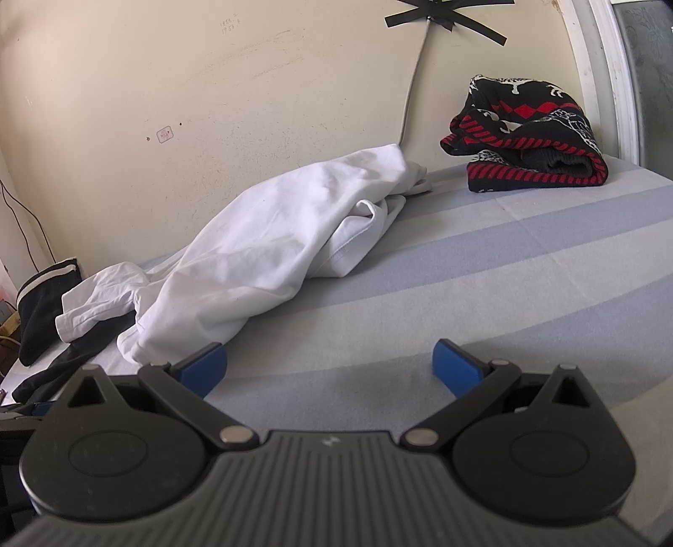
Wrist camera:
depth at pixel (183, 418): 6.4 centimetres
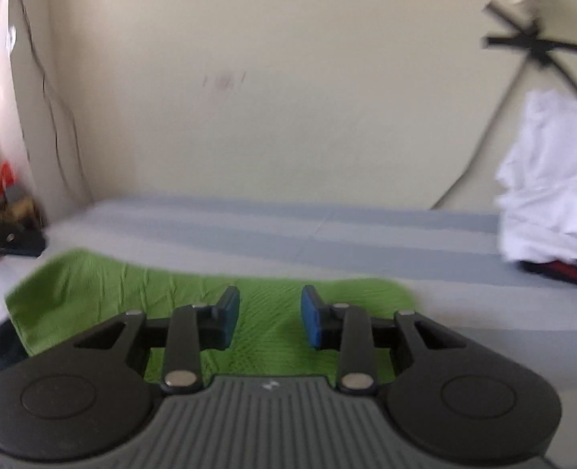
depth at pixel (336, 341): 9.4 centimetres
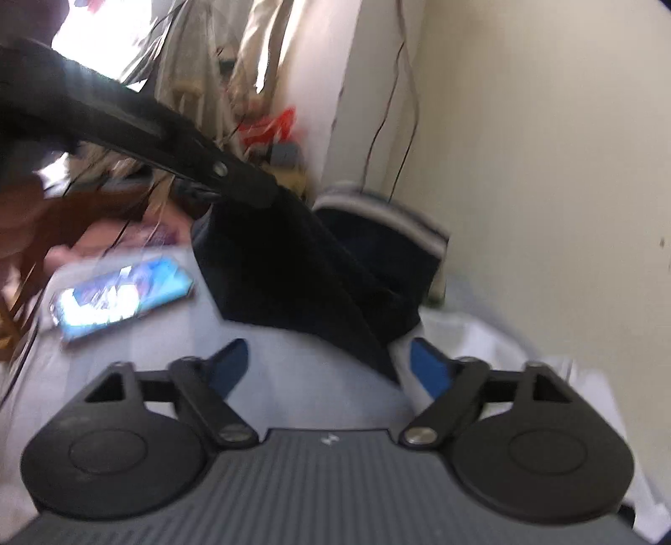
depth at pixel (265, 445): 5.5 centimetres
